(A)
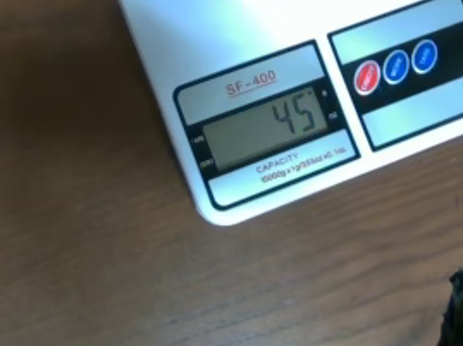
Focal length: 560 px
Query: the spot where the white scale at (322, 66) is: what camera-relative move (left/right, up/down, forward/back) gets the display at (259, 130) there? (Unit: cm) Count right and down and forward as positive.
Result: (2.9, -2.8, 0.6)
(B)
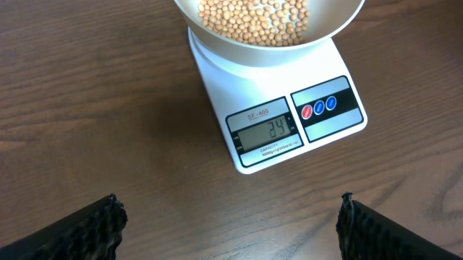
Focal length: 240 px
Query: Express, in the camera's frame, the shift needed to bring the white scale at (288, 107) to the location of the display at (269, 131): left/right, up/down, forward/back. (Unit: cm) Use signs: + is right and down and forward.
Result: (-2.0, 2.5, -0.5)
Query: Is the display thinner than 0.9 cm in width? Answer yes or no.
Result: no
